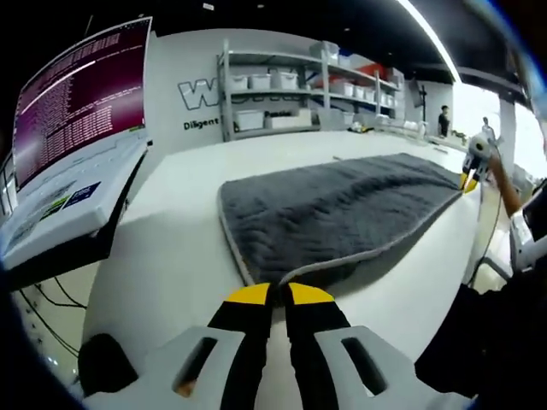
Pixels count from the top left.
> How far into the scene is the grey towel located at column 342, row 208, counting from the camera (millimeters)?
Approximately 247 millimeters
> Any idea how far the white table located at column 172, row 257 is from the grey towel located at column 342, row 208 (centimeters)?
Approximately 23.1 centimeters
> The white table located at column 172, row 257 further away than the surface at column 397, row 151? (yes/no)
No
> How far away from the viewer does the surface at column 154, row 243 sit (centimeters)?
Approximately 20.2 centimeters
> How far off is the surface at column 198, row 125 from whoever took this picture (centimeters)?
Approximately 232.4 centimeters
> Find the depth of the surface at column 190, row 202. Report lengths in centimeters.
Approximately 31.3 centimeters
